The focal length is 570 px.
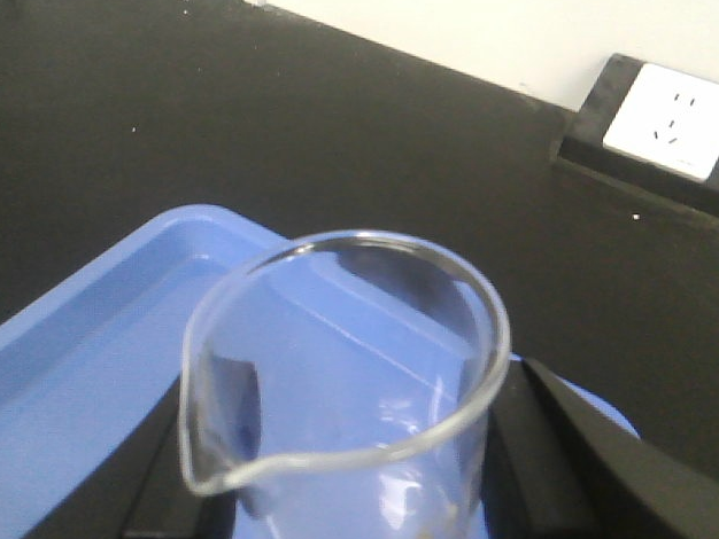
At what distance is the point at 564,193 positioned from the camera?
49.9 centimetres

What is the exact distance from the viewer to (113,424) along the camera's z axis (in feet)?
1.042

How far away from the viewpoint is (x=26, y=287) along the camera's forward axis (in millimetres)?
382

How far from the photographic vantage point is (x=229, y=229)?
1.248ft

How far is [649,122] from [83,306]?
18.21 inches

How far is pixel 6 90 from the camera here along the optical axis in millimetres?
554

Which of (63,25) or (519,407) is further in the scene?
(63,25)

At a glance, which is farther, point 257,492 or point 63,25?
point 63,25

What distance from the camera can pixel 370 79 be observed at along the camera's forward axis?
2.030ft

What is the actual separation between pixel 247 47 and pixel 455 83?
242 mm

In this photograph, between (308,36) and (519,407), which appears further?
(308,36)

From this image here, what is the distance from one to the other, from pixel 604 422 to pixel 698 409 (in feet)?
1.065

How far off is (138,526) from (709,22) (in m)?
0.546

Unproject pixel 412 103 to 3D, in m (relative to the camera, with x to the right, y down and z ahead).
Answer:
(0.056, -0.174, 0.590)

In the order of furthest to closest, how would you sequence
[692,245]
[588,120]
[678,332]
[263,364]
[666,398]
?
1. [588,120]
2. [692,245]
3. [678,332]
4. [666,398]
5. [263,364]

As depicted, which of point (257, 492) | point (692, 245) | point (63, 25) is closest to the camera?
point (257, 492)

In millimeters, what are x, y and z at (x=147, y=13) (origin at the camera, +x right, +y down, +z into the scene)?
(-262, -318, 697)

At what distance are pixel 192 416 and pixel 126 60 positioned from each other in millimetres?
619

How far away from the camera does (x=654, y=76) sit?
50.0 centimetres

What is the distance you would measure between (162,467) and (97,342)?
0.990 feet

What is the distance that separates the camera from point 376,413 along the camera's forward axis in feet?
0.415

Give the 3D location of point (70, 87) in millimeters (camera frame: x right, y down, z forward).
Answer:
(-287, -181, 563)

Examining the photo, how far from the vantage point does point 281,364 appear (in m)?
0.115
